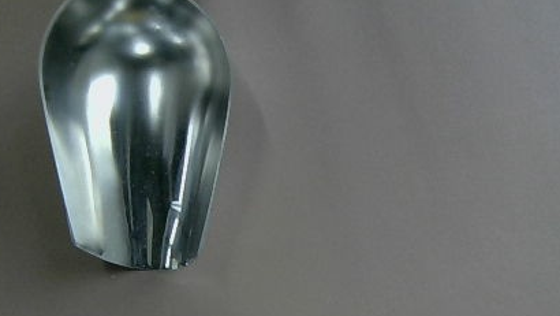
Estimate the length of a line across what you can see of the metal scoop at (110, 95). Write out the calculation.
Real size ≈ 9.2 cm
Edge pixels: (43, 95), (228, 95)
Apparent size = 228 − 43 = 185 px
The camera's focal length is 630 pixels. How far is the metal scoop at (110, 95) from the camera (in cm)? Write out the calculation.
Depth = focal length × real size / apparent size = 630 × 9.2 / 185 = 31.3 cm
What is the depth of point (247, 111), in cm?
35.3
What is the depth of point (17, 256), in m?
0.356
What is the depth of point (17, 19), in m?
0.355
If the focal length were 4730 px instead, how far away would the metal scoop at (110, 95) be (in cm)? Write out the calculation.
Depth = focal length × real size / apparent size = 4730 × 9.2 / 185 = 235.2 cm
